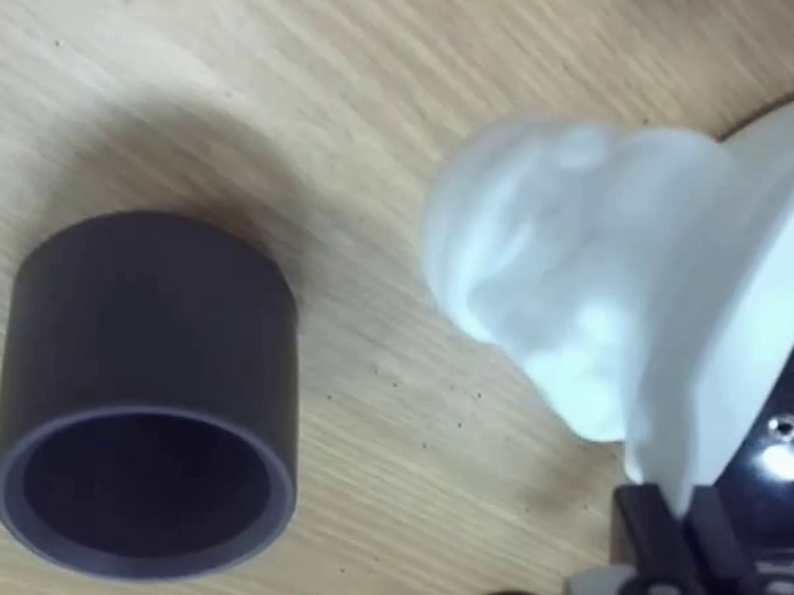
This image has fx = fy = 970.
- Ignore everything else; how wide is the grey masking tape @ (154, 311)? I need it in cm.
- about 8.4 centimeters
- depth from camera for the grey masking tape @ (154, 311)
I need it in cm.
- about 28.1 centimeters
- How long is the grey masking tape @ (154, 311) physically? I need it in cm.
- about 11.8 centimeters
